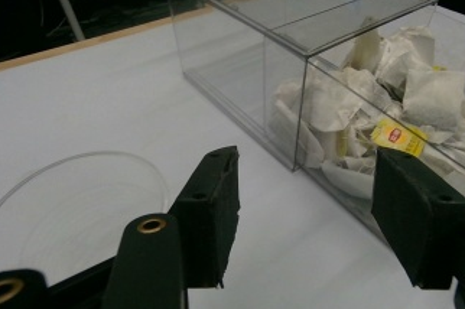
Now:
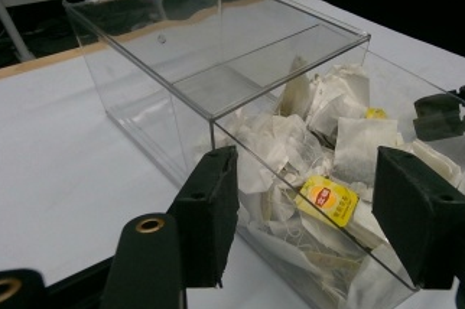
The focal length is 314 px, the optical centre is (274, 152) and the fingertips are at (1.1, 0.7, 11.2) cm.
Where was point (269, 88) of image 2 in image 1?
[348, 37]
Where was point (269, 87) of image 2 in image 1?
[351, 34]
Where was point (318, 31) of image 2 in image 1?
out of view
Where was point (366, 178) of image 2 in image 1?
[434, 122]
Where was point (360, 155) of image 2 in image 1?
[428, 103]
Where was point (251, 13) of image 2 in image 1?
out of view
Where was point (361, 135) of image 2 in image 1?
[429, 85]
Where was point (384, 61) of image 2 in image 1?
[452, 20]
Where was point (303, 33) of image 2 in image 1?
out of view
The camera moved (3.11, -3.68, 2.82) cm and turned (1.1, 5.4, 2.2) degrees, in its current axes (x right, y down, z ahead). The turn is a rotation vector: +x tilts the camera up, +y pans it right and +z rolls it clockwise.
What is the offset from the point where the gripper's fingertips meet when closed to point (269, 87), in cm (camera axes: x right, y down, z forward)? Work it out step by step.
Same point in image 1: (351, 34)
Lens distortion: small
With the camera's turn undone = (351, 34) rotated by (-1.1, -5.4, -2.2) degrees = (316, 41)
Disparity in x = 316 - 269 = 47 px
Pixels from centre = 316 - 274 = 42 px
Depth = (focal length * move right - pixels from centre * move ahead) / disparity = (314 * 3.11 - 42 * 2.82) / 47 = (976.54 - 118.44) / 47 = 858.1 / 47 = 18.3 cm
Right of the camera = (x - centre x) * depth / focal length = (269 - 274) * 18.3 / 314 = -0.3 cm
Down from the camera = (y - centre y) * depth / focal length = (87 - 152) * 18.3 / 314 = -3.8 cm
From the fingertips = (right, down, depth) - fingertips = (-0.3, -3.8, 18.3) - (1.1, 0.7, 11.2) = (-1.4, -4.5, 7.1) cm
Is that point where the fingertips would close? no
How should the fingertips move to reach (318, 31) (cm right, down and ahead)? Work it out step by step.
Same point in image 1: out of view, so can't triangulate
Depth by eye: about 25.1 cm
Right of the camera = (x - centre x) * depth / focal length = (318 - 274) * 25.1 / 314 = 3.5 cm
Down from the camera = (y - centre y) * depth / focal length = (31 - 152) * 25.1 / 314 = -9.7 cm
From the fingertips = (right, down, depth) - fingertips = (3.5, -9.7, 25.1) - (1.1, 0.7, 11.2) = (2.4, -10.4, 13.9) cm
Is that point where the fingertips would close? no
